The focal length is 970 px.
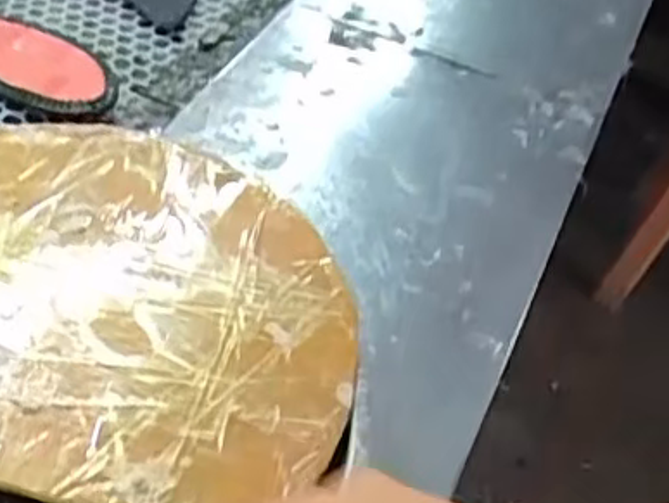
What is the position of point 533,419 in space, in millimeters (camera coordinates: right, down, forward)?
(302, 255, 1521)

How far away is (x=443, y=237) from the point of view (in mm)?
548

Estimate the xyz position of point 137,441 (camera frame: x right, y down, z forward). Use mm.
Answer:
(-71, 68, 349)

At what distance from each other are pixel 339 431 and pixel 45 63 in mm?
358

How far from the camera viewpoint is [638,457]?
150.2 cm

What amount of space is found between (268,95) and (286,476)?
1.024 feet

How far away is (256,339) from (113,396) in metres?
0.06

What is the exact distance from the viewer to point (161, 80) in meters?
0.65

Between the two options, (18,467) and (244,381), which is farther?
(244,381)

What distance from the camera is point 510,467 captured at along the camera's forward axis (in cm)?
138.3

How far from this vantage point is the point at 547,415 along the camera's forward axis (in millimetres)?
1537

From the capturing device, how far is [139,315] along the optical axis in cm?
38.6

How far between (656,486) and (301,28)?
108.9 centimetres

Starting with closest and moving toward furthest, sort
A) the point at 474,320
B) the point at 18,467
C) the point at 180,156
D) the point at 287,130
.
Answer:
the point at 18,467 < the point at 180,156 < the point at 474,320 < the point at 287,130

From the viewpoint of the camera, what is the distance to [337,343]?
0.39m

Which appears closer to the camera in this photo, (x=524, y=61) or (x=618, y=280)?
(x=524, y=61)

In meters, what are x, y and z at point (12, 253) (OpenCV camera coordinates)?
(-0.134, 0.001, 0.398)

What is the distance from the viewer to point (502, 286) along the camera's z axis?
1.781ft

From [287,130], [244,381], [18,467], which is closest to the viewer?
[18,467]

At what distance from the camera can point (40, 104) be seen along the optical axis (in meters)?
0.58

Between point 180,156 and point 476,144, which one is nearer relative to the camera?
point 180,156

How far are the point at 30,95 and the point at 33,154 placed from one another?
0.15 m

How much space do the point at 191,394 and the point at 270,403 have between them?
0.099ft
